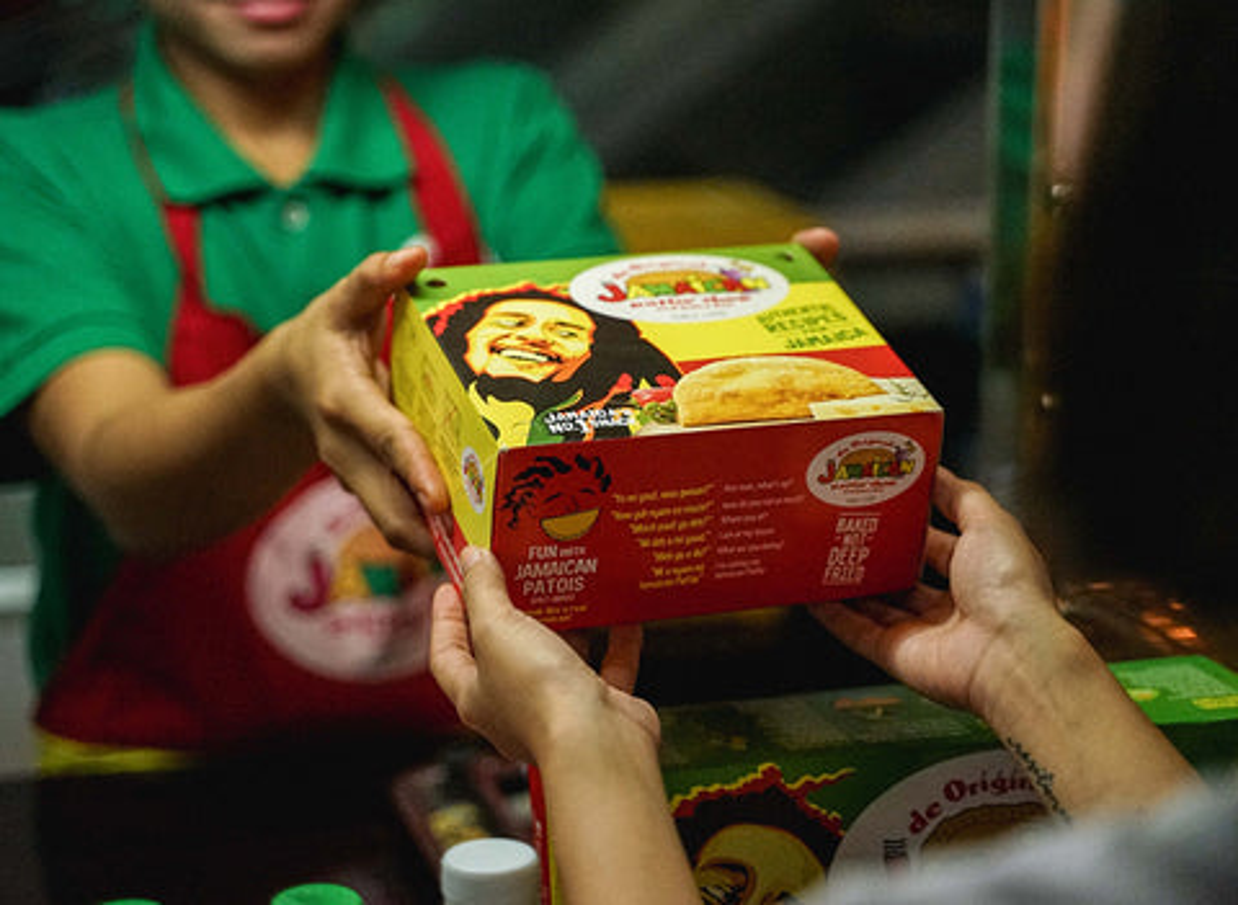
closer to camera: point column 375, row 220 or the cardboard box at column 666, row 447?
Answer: The cardboard box at column 666, row 447.
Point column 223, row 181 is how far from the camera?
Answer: 1.71 m.
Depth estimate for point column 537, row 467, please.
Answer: 1.19 m.
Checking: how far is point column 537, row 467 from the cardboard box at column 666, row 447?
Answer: 0.07 m.
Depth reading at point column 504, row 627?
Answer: 1.20 m.
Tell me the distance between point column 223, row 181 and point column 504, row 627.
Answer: 0.63 m.
